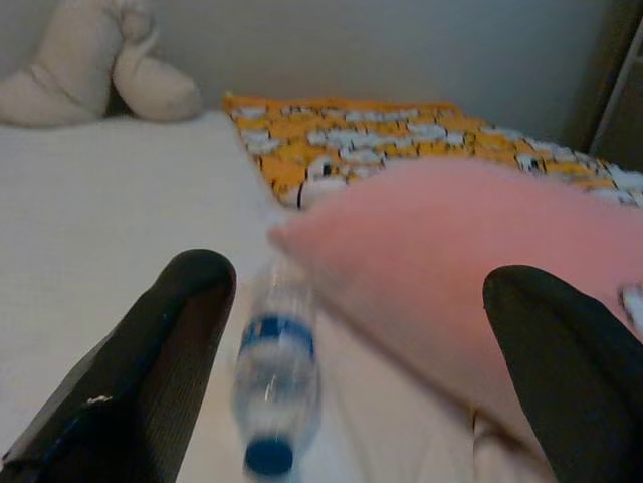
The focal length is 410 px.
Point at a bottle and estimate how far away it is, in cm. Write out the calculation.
Pixel: (275, 392)
Endpoints: (236, 367), (317, 367)
Size in pixels = 317 - 236 = 81 px
Physical size: about 6.0 cm
Depth = focal length * physical size / size in pixels = 410 * 6.0 / 81 = 30.4 cm
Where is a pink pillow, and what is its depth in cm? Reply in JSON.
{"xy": [403, 247], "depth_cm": 31.6}
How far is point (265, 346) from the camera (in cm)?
30.0
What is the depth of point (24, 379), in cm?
33.2
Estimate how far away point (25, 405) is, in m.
0.312
